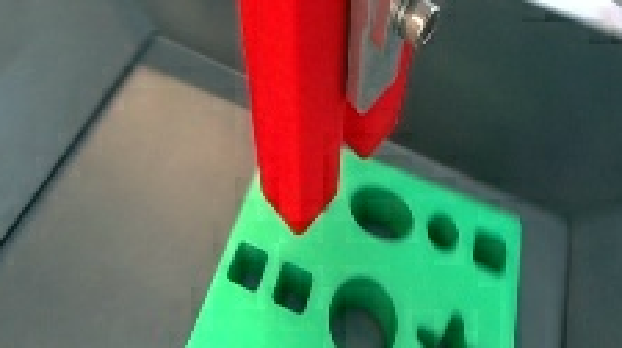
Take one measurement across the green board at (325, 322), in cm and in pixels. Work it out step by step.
Real size ~ 23.7 cm
Edges: (201, 314), (512, 334)
Size in the image = sqrt((512 - 201)**2 + (334 - 314)**2) = 312 px
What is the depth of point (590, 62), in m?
0.35
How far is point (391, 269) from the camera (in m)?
0.35
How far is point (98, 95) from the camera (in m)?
0.47
